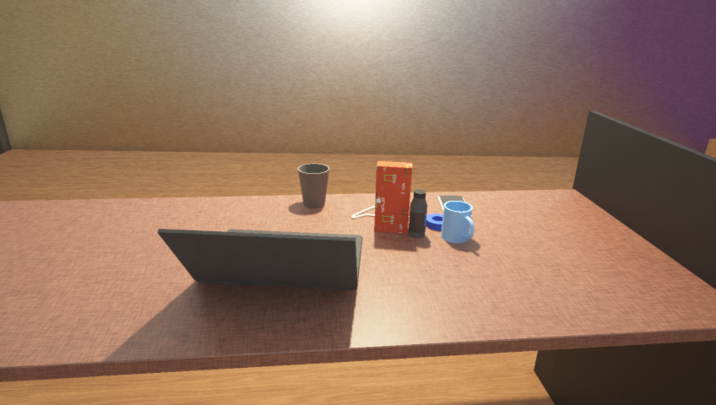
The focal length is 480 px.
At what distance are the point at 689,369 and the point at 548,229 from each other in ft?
1.419

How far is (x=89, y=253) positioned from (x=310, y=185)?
55.6cm

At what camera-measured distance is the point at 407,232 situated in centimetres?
121.4

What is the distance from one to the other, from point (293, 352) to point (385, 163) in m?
0.536

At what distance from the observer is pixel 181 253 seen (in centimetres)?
87.7

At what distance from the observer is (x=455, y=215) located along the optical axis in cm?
114.7

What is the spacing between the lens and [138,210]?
131.1 cm

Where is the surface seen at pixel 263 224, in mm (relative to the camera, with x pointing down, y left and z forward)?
(58, 245, 1246)

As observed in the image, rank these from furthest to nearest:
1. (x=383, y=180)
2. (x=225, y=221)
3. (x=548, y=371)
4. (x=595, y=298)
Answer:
1. (x=548, y=371)
2. (x=225, y=221)
3. (x=383, y=180)
4. (x=595, y=298)

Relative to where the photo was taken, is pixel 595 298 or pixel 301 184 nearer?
pixel 595 298

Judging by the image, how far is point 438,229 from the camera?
1236mm

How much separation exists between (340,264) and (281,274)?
133mm

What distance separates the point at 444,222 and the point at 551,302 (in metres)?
0.320

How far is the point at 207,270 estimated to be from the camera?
0.938 meters

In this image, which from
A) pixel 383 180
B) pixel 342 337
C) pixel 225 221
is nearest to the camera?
pixel 342 337

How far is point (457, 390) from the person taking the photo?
1.739 metres

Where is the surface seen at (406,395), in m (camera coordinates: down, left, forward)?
(0.690, -0.174, 1.712)

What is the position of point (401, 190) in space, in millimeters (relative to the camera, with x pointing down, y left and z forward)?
(-30, -106, 1171)

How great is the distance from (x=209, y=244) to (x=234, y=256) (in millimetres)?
55

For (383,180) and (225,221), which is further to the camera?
(225,221)

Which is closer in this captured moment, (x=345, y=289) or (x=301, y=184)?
(x=345, y=289)

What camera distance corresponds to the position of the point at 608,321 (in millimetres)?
898

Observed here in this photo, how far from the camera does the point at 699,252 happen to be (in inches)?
41.26
